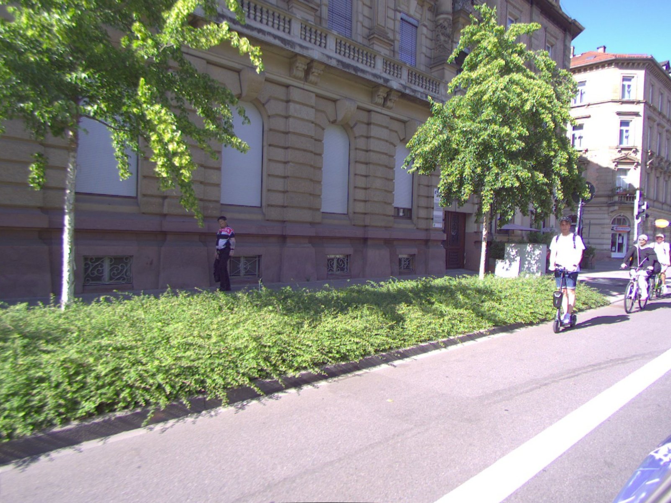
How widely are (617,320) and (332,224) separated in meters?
7.78

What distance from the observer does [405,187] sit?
52.1 ft

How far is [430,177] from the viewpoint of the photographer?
53.3 feet

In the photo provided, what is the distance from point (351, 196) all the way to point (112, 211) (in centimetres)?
735

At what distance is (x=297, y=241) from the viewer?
12284 millimetres

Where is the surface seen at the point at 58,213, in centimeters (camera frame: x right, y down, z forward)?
(-572, -76, 850)

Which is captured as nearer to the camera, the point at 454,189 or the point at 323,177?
the point at 454,189

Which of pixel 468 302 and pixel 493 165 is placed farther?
pixel 493 165

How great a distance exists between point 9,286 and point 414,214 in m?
12.6

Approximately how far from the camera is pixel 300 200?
12216 mm

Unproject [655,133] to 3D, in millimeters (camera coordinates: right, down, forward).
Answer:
(27303, -9683, 35766)

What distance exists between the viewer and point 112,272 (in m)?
9.21

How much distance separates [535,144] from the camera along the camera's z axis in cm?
1080

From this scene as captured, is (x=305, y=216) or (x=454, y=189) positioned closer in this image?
(x=454, y=189)

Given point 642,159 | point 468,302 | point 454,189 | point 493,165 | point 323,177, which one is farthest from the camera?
point 642,159

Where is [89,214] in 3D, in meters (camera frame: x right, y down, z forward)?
(-5.29, -0.76, 8.88)

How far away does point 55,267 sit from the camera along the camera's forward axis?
8.41 metres

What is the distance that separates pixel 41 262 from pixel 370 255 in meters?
9.15

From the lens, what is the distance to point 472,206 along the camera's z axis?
18.4 m

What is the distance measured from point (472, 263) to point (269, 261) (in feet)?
35.1

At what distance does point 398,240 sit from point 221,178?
276 inches

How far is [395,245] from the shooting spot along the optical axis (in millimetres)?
15162

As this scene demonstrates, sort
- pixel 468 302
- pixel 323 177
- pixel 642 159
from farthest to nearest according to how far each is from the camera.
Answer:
pixel 642 159 → pixel 323 177 → pixel 468 302
